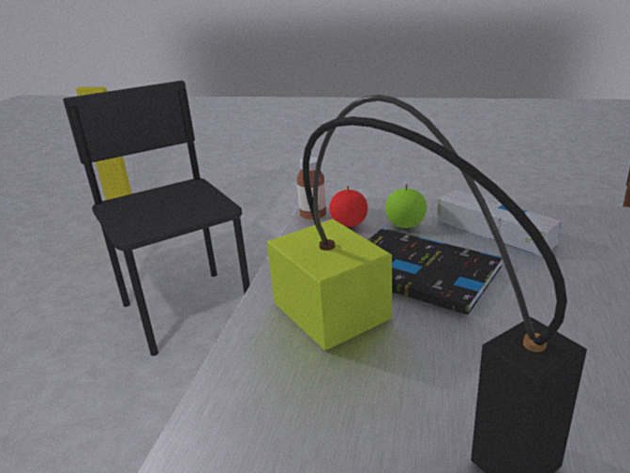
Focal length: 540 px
the box at column 473, row 221 vs point column 195, row 303 closest: the box at column 473, row 221
distance between the box at column 473, row 221 and point column 358, row 212: 18cm
3D dist point column 588, row 385 to the book at column 437, row 270: 24cm
the book at column 437, row 270 compared to point column 157, row 211, nearer: the book at column 437, row 270
direct distance point column 343, row 369–point column 157, row 211: 153cm
